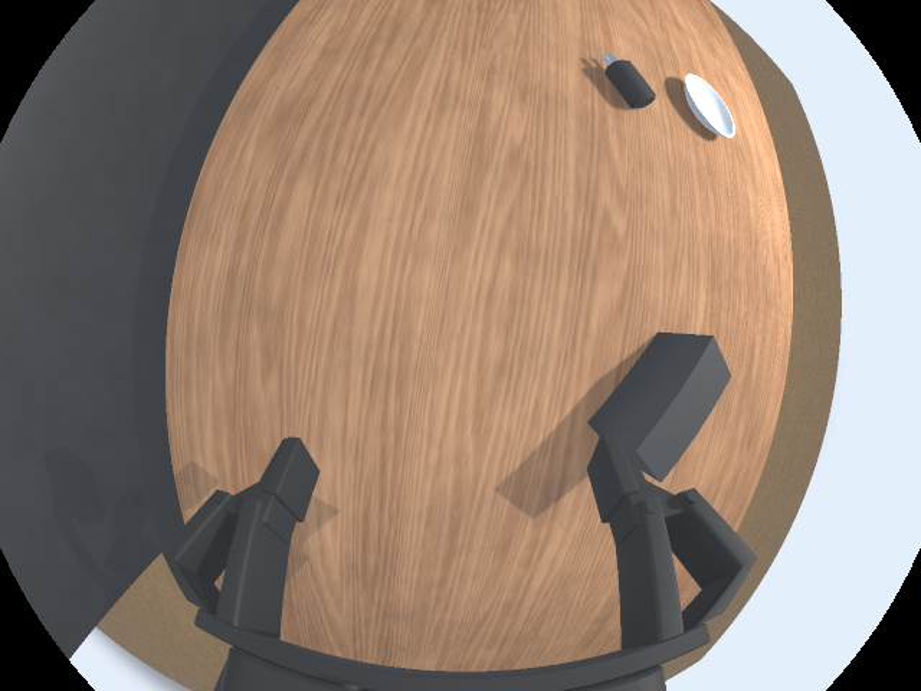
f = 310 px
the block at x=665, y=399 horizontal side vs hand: Right
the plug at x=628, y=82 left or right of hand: Right
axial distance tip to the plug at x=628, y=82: 8 inches
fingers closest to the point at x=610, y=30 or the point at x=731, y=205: The point at x=731, y=205
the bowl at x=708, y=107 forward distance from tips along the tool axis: 10 inches
